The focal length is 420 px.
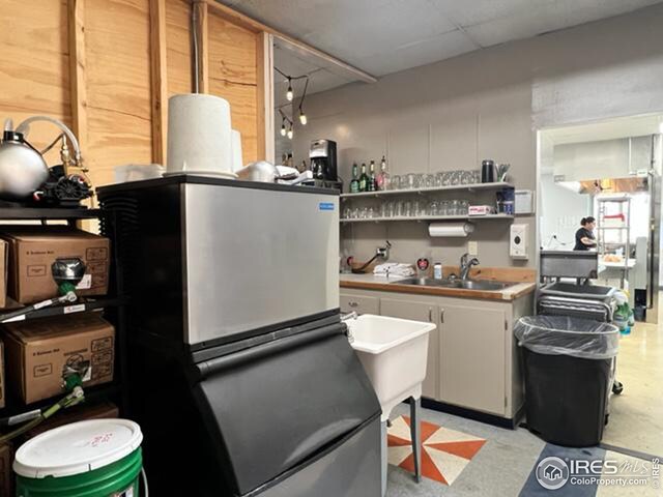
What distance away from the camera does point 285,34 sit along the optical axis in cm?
312

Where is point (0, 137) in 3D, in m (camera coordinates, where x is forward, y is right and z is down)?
(1.99, -1.56, -0.53)

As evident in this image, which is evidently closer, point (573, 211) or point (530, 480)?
point (530, 480)

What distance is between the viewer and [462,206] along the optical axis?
365 cm

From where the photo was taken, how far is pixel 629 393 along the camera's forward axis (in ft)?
11.2

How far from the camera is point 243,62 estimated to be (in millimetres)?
2941

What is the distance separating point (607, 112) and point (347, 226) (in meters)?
2.48

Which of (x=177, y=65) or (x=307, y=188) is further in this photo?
(x=177, y=65)

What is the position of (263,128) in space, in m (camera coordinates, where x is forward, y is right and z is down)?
(3.04, -0.49, -0.86)

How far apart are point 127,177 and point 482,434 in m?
2.69

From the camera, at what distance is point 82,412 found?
4.75ft

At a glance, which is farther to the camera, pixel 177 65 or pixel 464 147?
pixel 464 147

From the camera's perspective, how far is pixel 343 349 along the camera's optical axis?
65.9 inches

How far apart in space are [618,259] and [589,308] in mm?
4391

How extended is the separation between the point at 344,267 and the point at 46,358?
3.36 metres

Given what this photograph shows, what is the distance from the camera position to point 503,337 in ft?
9.62

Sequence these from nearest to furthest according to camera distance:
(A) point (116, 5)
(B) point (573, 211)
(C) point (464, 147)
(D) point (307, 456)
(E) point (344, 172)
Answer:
(D) point (307, 456) < (A) point (116, 5) < (C) point (464, 147) < (E) point (344, 172) < (B) point (573, 211)

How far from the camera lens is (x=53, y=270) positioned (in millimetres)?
1320

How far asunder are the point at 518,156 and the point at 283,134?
93.1 inches

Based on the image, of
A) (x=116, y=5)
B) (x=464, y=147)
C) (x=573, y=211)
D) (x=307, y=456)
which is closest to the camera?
(x=307, y=456)

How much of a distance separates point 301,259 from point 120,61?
1645 millimetres

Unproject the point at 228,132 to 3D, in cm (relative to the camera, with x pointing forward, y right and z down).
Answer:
(149, -36, -41)

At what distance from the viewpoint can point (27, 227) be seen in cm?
153
